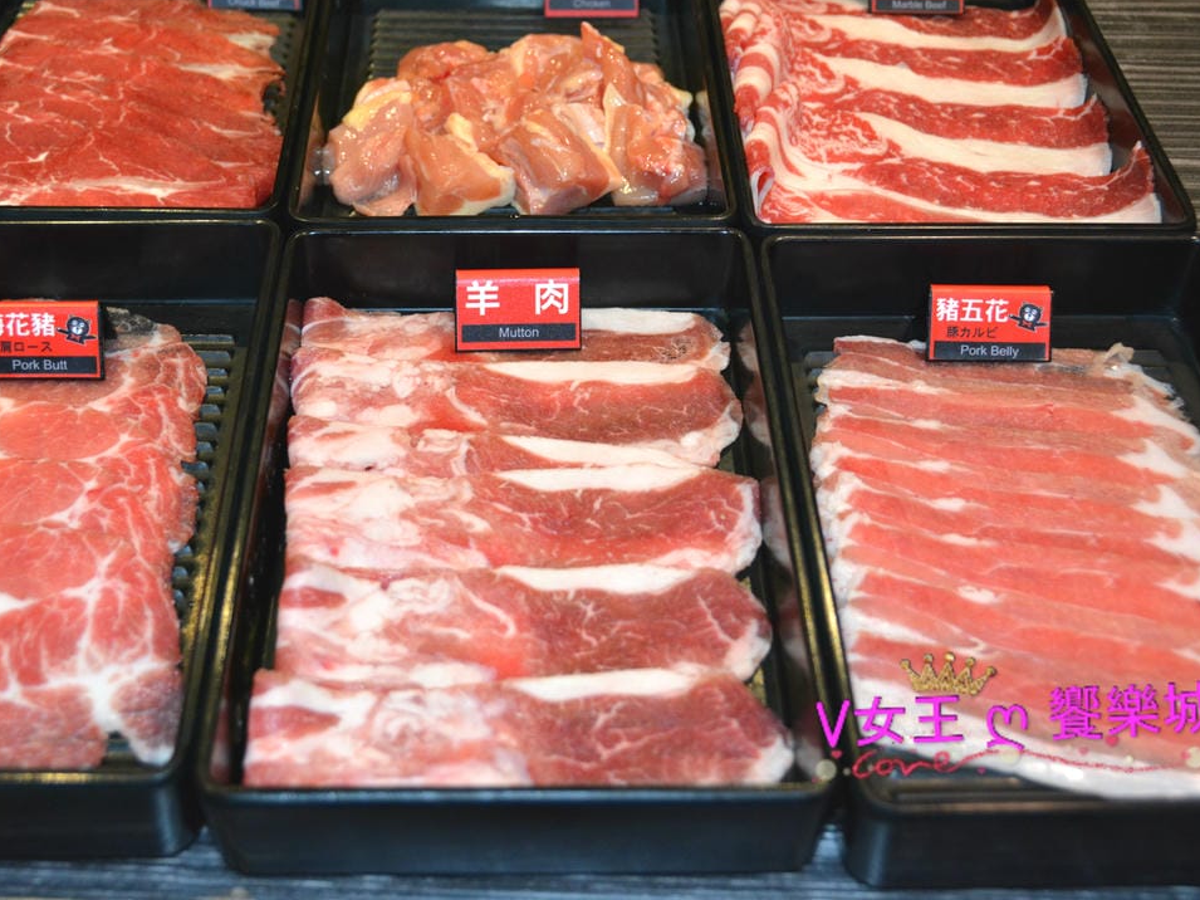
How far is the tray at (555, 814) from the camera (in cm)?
69.7
